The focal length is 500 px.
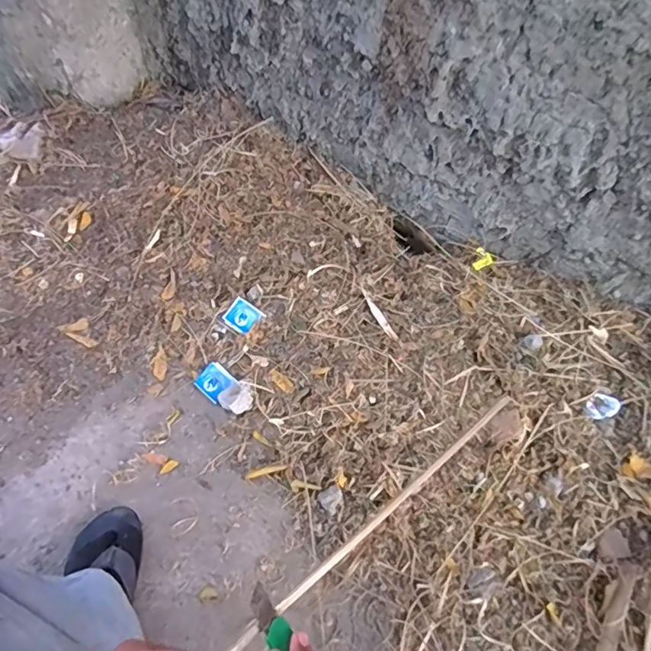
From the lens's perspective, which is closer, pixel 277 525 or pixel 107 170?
pixel 277 525

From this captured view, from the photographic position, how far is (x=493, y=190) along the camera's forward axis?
948 millimetres

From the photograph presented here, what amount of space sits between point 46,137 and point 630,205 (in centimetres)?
119.8

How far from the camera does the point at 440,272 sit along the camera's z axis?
1.031m

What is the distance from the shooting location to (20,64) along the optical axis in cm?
110.7

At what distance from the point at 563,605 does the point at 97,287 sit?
0.978 metres

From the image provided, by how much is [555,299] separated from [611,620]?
0.542 meters

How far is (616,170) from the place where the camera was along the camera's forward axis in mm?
798

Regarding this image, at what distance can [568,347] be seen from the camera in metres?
0.926

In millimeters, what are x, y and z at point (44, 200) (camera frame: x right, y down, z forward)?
(-606, -270, 1074)

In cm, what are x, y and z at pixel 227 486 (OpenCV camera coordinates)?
(-16.2, 26.7, 82.4)

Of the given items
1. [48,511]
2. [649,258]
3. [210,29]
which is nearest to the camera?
[48,511]

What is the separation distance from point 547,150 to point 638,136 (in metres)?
0.129

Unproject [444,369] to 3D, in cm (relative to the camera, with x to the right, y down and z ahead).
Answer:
(21.9, 8.0, 91.3)

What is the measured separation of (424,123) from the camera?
0.925m

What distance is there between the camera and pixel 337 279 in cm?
99.7

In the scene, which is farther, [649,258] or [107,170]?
[107,170]

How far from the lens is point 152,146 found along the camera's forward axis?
111.4cm

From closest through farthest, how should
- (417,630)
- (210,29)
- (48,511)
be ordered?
1. (417,630)
2. (48,511)
3. (210,29)

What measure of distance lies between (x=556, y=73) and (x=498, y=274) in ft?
1.266

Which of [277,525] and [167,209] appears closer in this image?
[277,525]

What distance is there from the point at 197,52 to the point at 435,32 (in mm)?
574

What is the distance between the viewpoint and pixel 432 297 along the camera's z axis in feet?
3.292
